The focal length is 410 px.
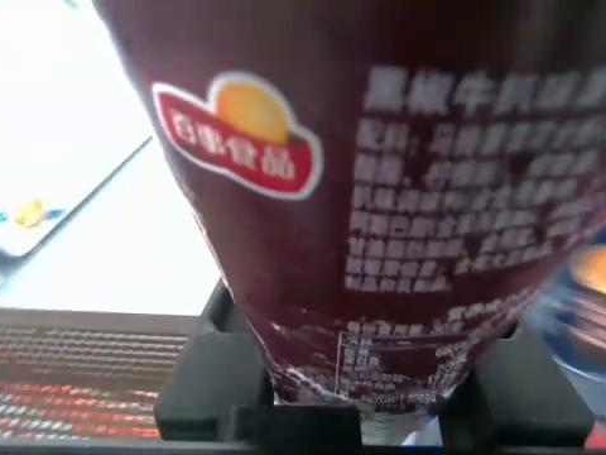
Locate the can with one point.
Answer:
(414, 190)

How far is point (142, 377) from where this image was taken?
1.265ft

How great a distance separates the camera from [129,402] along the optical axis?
0.385 meters

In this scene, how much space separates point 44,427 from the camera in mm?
382

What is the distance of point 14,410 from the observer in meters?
0.390
